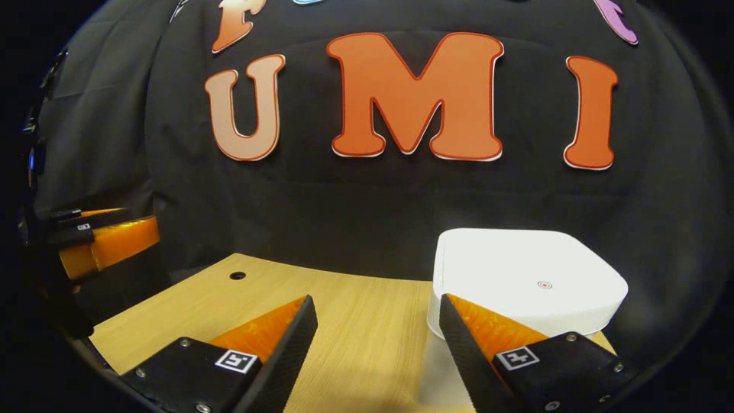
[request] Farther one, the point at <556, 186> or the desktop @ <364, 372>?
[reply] Of the point at <556, 186> and the desktop @ <364, 372>, the one sitting further away is the point at <556, 186>.
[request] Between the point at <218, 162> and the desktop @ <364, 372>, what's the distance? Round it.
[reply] The real-world distance between the point at <218, 162> and the desktop @ <364, 372> is approximately 0.70 meters.
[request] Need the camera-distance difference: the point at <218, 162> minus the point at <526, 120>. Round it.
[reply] The point at <218, 162> sits deeper in the scene than the point at <526, 120>, by 0.24 meters.
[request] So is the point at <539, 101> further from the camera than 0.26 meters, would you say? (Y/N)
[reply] Y
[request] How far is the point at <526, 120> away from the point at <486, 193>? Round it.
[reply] Going straight from the point at <526, 120> to the point at <486, 193> covers 0.19 meters.
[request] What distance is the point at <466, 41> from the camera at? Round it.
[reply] The point at <466, 41> has a depth from the camera of 0.34 meters.
